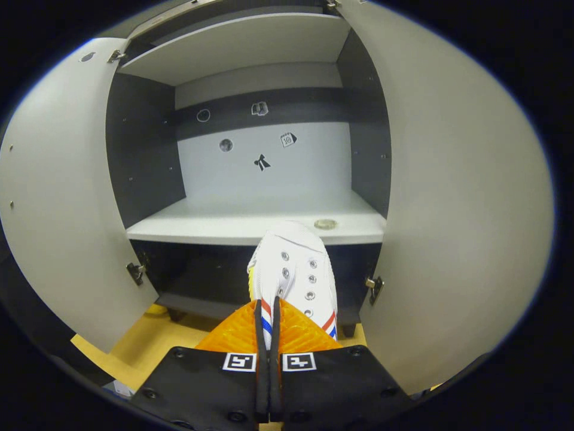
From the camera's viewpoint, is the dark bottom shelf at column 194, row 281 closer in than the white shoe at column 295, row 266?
No
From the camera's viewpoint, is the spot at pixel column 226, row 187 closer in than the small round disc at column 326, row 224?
No
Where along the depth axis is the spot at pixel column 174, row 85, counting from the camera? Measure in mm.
373 millimeters
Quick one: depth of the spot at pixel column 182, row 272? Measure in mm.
437 millimeters
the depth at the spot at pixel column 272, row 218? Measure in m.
0.332 meters
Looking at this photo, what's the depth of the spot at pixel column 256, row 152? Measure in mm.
469 millimeters
